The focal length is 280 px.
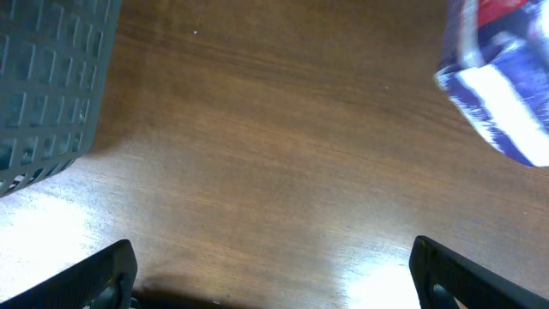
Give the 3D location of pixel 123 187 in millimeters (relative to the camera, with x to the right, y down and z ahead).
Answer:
(-197, 42, 359)

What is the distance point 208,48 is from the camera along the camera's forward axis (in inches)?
13.53

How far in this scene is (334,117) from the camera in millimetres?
356

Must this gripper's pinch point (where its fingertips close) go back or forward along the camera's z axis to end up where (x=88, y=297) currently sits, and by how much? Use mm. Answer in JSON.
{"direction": "back", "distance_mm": 23}

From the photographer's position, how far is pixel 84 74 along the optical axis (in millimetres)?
294

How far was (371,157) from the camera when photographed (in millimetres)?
362

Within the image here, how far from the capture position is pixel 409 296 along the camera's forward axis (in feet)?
1.262

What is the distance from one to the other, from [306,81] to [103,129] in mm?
264

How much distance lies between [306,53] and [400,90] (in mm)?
128

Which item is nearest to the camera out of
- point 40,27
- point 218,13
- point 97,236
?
point 40,27

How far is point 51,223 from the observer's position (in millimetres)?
362

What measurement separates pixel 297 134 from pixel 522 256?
0.357m

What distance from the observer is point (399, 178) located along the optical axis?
14.42 inches

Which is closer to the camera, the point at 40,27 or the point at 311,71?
the point at 40,27

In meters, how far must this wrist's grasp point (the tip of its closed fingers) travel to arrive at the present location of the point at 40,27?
0.259

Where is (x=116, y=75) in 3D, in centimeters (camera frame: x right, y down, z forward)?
(-19.9, -10.0, 34.4)

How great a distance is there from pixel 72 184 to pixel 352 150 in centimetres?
36.5

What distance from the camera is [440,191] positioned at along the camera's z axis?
37.0 centimetres

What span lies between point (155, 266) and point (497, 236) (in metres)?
0.467

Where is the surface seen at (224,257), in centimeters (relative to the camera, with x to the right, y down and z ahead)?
(-6.9, 13.6, 37.2)

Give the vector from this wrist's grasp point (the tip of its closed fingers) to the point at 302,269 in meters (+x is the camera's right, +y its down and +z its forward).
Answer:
(0.037, 0.120, 0.281)

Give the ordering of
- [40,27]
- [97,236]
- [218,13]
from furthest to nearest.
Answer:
1. [97,236]
2. [218,13]
3. [40,27]

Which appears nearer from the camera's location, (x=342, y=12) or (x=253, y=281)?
(x=342, y=12)

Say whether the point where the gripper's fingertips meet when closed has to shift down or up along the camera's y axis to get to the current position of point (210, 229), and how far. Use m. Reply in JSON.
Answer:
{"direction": "down", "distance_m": 0.064}

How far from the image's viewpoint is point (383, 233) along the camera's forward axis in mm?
374

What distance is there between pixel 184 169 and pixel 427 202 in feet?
1.065
